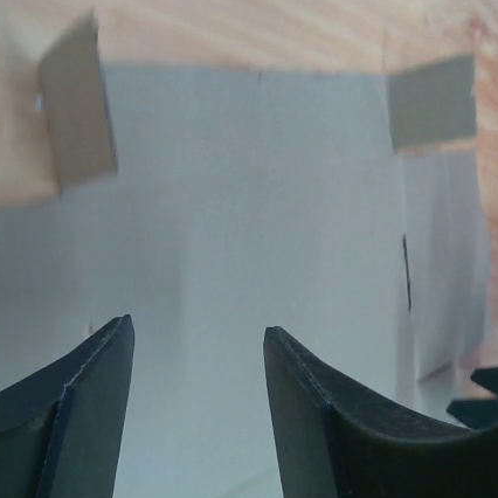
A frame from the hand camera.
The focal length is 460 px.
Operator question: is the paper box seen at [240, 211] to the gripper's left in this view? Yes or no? No.
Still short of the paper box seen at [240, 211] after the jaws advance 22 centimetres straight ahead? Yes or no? No.
